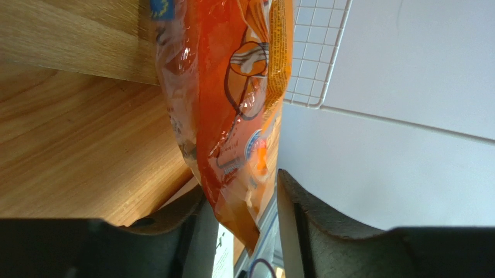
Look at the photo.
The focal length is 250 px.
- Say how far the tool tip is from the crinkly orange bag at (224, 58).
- 8.1 cm
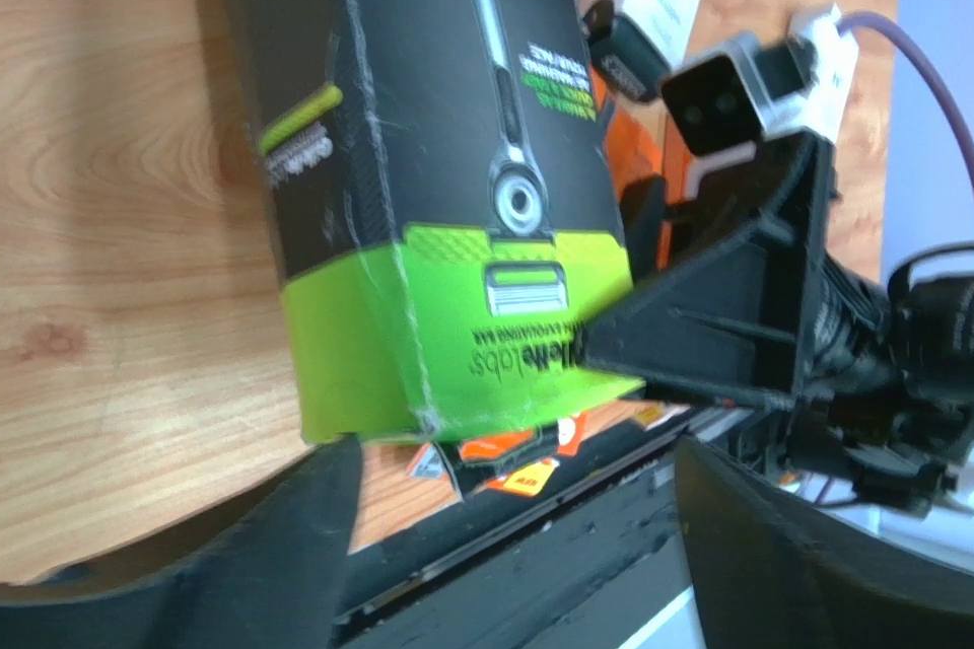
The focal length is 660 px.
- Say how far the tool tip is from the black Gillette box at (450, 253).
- 5.2 cm
